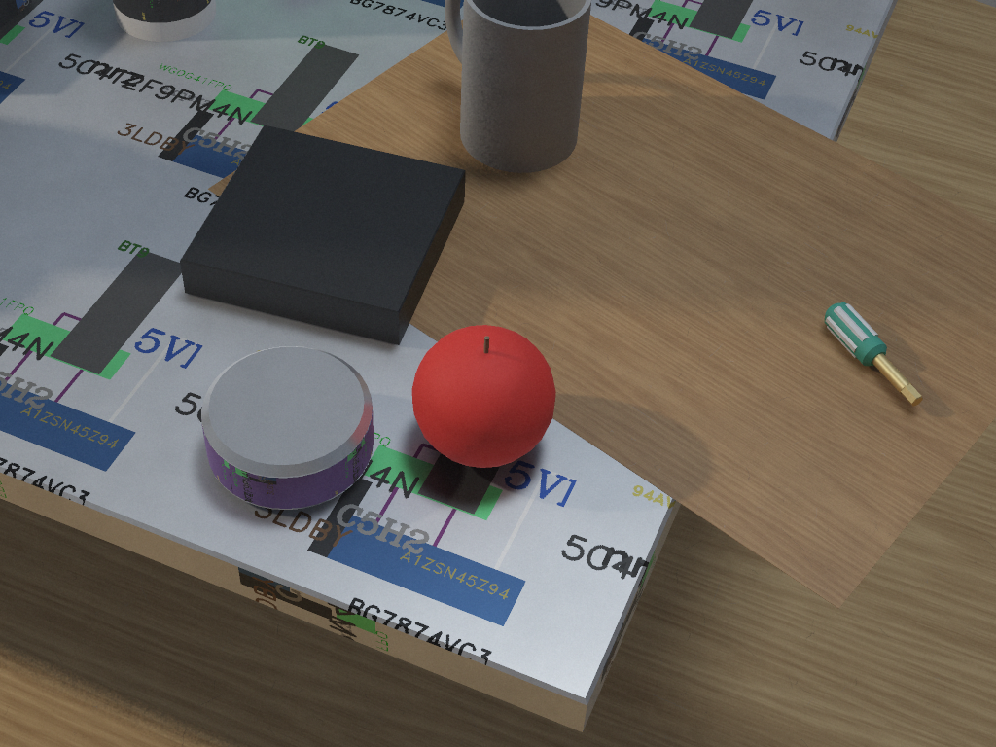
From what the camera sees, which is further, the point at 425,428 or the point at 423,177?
the point at 423,177

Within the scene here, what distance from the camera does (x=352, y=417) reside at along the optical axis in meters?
0.745

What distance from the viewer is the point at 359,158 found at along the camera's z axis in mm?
885

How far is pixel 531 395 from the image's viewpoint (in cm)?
73.3

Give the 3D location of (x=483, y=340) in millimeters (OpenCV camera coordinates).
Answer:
(-7, -16, 740)

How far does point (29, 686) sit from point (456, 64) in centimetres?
71.9

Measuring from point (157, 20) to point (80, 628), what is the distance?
640mm

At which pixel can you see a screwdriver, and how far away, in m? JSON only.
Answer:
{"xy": [867, 346], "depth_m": 0.818}

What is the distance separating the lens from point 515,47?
85.3 cm

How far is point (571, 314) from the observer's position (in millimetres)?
846

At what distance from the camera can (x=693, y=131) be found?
956 millimetres

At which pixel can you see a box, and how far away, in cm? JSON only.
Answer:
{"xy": [326, 233], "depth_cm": 84.2}

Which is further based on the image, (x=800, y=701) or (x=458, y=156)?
(x=800, y=701)

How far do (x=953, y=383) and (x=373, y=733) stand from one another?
2.288ft

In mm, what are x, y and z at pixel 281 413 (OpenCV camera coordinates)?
(-107, 20, 745)

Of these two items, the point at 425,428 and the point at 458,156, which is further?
the point at 458,156

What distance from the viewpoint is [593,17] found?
1.032 meters

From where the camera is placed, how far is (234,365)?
30.11 inches

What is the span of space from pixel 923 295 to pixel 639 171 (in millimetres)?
187
